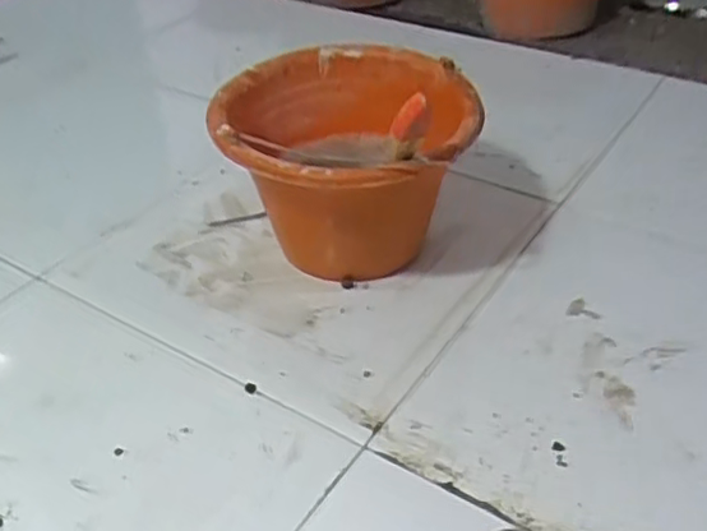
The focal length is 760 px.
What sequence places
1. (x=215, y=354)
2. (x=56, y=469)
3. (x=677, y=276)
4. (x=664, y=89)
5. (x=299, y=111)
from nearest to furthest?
(x=56, y=469), (x=215, y=354), (x=677, y=276), (x=299, y=111), (x=664, y=89)

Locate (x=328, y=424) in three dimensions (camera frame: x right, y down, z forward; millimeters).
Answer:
(-20, 130, 621)

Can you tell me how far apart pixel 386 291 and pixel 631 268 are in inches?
10.04

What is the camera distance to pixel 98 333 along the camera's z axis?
723 millimetres

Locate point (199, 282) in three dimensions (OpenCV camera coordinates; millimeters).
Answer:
(-159, 18, 780)

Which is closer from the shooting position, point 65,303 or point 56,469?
point 56,469

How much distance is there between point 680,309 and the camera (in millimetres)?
718

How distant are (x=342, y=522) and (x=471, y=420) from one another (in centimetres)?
13.7

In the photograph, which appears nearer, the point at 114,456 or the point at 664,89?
the point at 114,456

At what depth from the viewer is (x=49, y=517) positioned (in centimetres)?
56.1

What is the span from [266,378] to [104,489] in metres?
0.159

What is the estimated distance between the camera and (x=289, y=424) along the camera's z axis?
0.620 metres

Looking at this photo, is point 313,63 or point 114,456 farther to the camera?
point 313,63

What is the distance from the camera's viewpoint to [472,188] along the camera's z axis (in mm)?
904

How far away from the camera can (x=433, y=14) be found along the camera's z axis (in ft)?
6.652

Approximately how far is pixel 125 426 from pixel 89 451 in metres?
0.033

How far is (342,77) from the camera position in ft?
2.850

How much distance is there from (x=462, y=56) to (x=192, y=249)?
87.4cm

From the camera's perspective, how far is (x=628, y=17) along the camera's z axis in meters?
1.726

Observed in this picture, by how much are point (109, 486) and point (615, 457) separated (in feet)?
1.285

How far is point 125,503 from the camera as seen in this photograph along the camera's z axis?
1.864ft

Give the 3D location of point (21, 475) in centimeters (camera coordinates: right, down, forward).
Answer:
(-26.1, 16.5, 59.3)

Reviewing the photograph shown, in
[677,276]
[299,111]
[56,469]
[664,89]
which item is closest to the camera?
[56,469]
